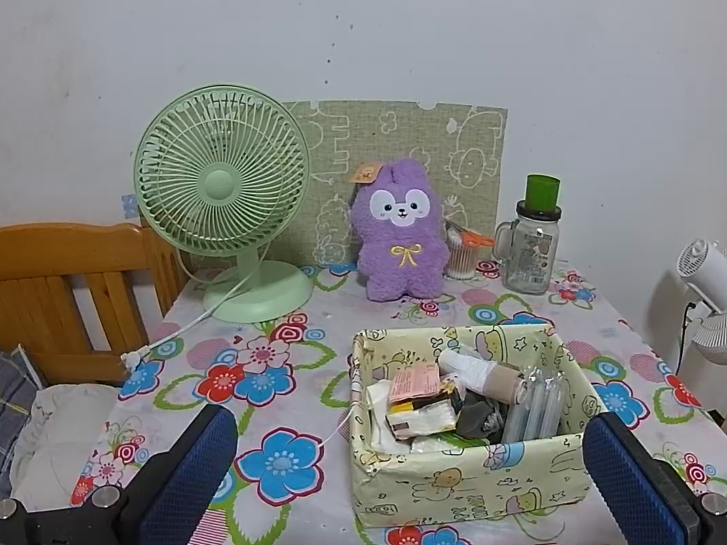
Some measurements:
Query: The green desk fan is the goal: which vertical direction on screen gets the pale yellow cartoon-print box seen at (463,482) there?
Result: up
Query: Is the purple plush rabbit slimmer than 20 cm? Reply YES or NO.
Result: YES
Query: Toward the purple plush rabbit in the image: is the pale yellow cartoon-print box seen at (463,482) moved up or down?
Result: up
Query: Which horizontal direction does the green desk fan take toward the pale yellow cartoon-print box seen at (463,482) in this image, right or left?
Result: right
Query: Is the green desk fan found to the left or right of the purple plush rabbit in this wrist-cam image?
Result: left
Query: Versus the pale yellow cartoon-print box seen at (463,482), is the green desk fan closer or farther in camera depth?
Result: farther
